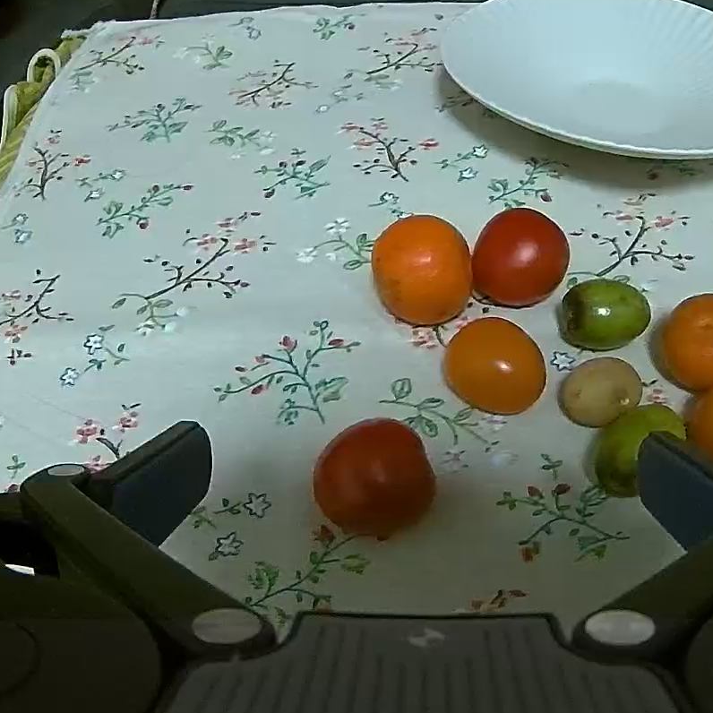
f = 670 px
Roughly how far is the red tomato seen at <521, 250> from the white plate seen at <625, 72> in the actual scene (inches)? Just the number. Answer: 8.3
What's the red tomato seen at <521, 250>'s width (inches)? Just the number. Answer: 1.5
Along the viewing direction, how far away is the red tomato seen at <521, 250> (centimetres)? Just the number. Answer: 26.4
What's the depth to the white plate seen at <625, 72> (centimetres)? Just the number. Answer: 40.7
